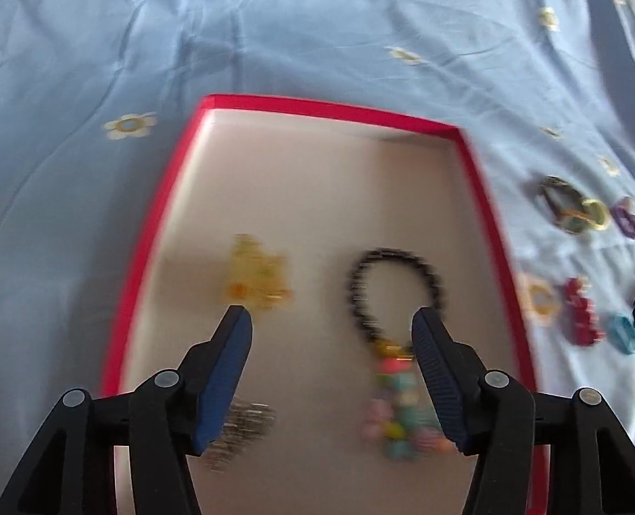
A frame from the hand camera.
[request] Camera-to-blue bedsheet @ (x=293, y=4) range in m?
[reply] 0.329
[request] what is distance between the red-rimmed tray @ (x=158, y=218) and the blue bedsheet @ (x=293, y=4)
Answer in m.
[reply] 0.331
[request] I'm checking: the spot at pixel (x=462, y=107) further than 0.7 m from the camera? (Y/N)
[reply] N
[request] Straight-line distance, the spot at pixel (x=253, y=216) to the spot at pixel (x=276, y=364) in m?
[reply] 0.093
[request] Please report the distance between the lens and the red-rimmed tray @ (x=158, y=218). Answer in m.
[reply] 0.175
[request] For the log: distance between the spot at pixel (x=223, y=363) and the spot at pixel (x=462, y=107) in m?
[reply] 0.336
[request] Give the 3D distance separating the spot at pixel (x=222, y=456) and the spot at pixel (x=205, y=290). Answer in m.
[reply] 0.089
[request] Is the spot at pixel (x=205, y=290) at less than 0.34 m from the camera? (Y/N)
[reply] Y
